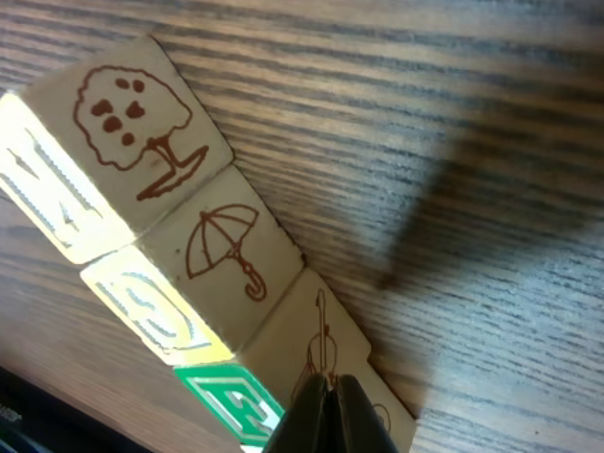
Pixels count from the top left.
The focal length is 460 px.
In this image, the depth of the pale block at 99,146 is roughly 7.7 centimeters.
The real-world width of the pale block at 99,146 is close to 4.0 centimeters.
